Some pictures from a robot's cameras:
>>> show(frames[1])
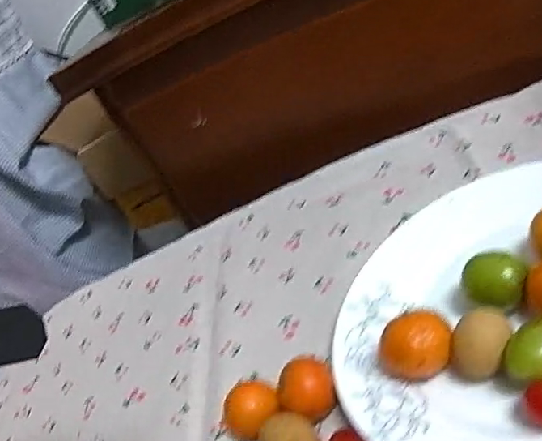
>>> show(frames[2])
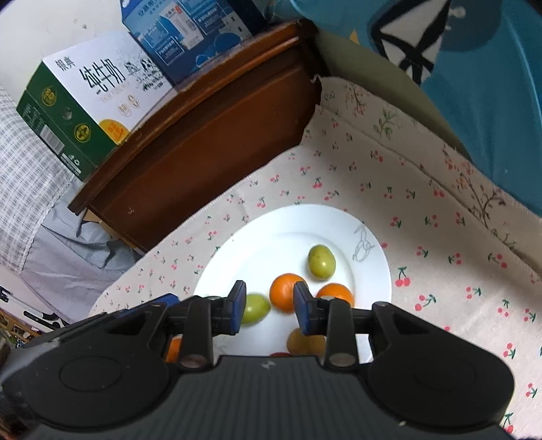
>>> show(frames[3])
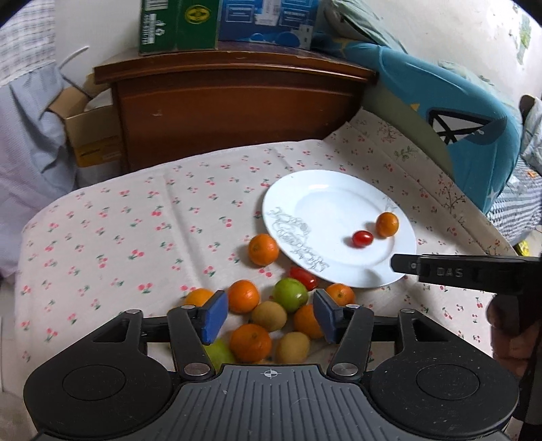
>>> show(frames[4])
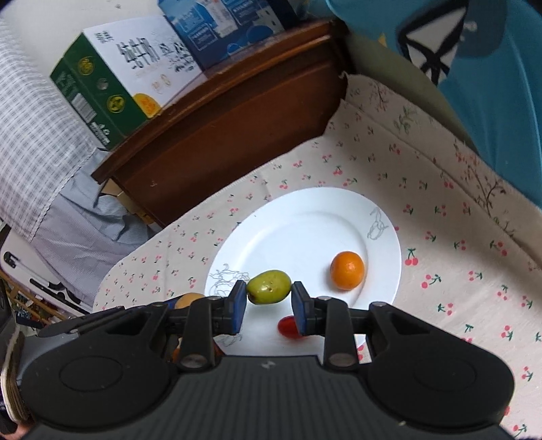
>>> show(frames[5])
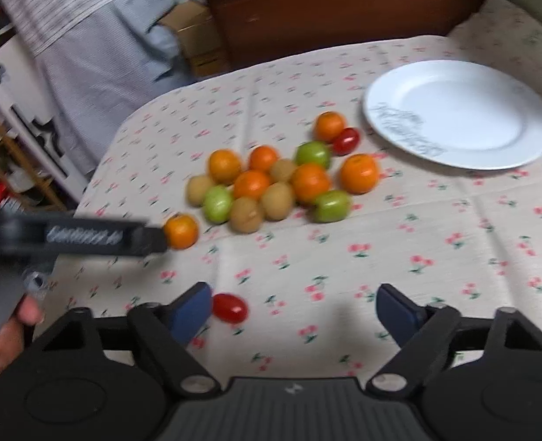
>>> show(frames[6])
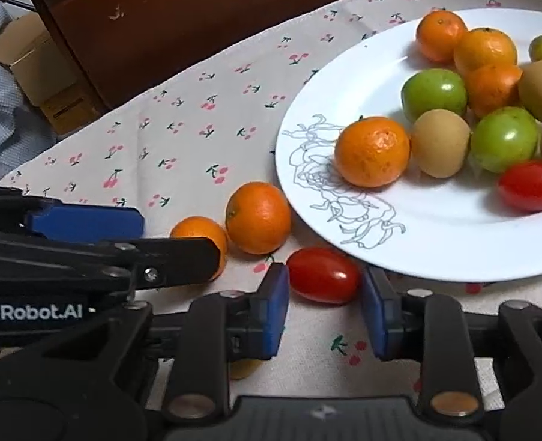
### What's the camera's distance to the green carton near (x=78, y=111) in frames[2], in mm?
252

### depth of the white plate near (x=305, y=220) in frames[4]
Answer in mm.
277

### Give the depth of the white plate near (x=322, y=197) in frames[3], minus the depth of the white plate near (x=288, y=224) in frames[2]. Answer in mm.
76

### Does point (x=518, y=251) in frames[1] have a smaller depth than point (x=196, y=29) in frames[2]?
Yep

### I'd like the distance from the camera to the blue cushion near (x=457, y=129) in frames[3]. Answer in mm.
273

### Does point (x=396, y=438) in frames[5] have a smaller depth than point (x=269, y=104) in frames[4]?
Yep

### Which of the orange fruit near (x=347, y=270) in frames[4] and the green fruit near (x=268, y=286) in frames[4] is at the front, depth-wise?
green fruit

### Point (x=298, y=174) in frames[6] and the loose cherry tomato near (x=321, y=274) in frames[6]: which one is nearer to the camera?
loose cherry tomato near (x=321, y=274) in frames[6]

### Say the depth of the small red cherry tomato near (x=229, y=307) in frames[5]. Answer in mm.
208

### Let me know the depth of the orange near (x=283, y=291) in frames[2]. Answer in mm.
204

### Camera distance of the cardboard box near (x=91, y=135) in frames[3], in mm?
402

